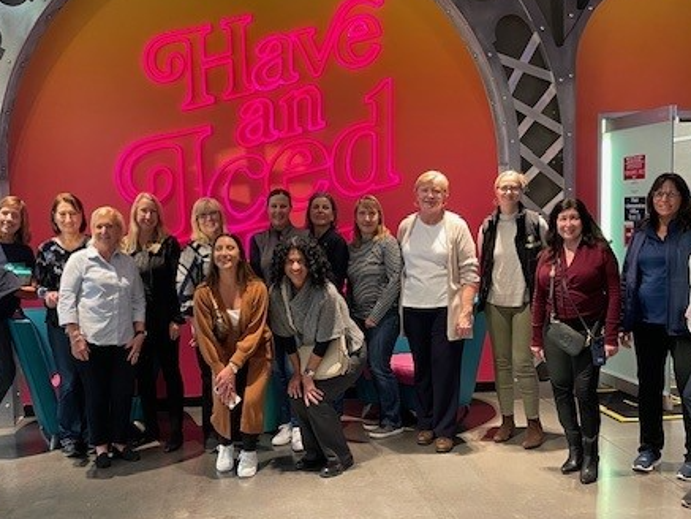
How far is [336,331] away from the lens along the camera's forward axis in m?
3.61

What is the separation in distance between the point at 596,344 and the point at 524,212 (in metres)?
0.91

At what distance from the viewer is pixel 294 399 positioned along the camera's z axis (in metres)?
3.67

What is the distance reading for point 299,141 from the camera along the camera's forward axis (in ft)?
16.2

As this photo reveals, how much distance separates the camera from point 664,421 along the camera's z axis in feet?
14.7

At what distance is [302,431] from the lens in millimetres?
3750

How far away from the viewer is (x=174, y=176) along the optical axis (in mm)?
4839

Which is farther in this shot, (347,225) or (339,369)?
(347,225)

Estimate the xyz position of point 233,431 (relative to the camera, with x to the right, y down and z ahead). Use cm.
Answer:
(-60, 92, 379)

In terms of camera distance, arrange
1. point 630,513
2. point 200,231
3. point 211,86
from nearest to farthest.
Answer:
point 630,513 → point 200,231 → point 211,86

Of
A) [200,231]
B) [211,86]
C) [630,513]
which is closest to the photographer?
[630,513]

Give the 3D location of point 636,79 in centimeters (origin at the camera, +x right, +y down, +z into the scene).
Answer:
(213, -132, 531)

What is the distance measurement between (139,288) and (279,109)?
1761mm

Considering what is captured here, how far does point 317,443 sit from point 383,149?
219 centimetres

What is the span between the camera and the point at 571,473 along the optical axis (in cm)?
365

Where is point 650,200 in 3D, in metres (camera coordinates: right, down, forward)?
(1.47, -0.29, 3.51)

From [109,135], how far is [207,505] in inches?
104

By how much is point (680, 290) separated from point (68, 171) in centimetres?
378

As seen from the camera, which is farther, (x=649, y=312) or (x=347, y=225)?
(x=347, y=225)

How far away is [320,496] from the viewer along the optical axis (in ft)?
11.2

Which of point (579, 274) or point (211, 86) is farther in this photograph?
point (211, 86)

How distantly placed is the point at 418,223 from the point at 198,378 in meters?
2.01

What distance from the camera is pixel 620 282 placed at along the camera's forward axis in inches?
140
